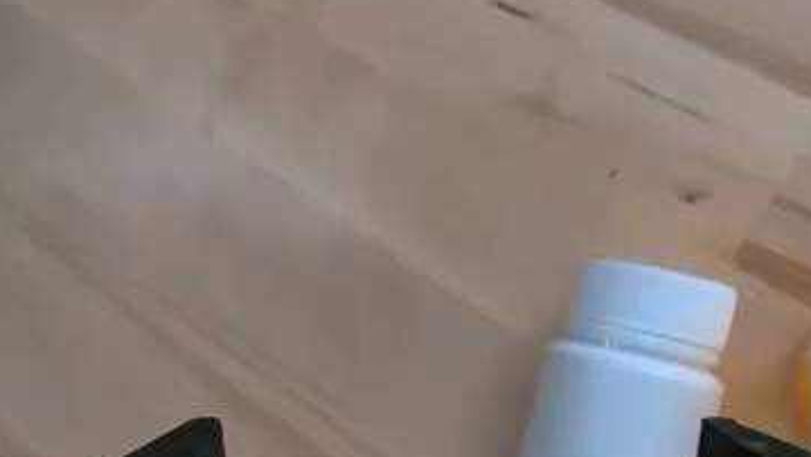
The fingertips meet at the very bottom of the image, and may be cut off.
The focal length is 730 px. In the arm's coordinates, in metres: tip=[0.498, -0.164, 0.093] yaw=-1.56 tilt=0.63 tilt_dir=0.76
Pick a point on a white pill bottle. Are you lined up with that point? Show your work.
White pill bottle: pixel (627, 397)
Where the gripper would land, going straight down: (567, 424)
Gap right in the image: about 0.013 m
Gap up in the image: about 0.006 m
Image right, in the arm's axes = (cos(yaw), sin(yaw)) = (cos(-1.56), sin(-1.56)) = (0.011, -1.000)
Image up, in the arm's axes = (-sin(yaw), cos(yaw)) = (1.000, 0.011)
Move = gap right * image right + gap up * image up = 0.013 * (0.011, -1.000) + 0.006 * (1.000, 0.011) = (0.006, -0.013) m
New position = tip + move = (0.498, -0.164) + (0.006, -0.013) = (0.504, -0.177) m
Distance to move = sqrt(0.006^2 + (-0.013)^2) = 0.014 m
Lined up (within 0.02 m)? 0.014 < 0.02, so yes
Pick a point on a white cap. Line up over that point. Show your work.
White cap: pixel (638, 298)
Where the gripper would land, going straight down: (567, 424)
Gap right in the image: about 0.016 m
Gap up in the image: about 0.027 m
Image right, in the arm's axes = (cos(yaw), sin(yaw)) = (cos(-1.56), sin(-1.56)) = (0.011, -1.000)
Image up, in the arm's axes = (-sin(yaw), cos(yaw)) = (1.000, 0.011)
Move = gap right * image right + gap up * image up = 0.016 * (0.011, -1.000) + 0.027 * (1.000, 0.011) = (0.027, -0.016) m
New position = tip + move = (0.498, -0.164) + (0.027, -0.016) = (0.525, -0.180) m
Distance to move = sqrt(0.027^2 + (-0.016)^2) = 0.031 m
Lined up before moving (within 0.02 m)? 0.031 >= 0.02, so no
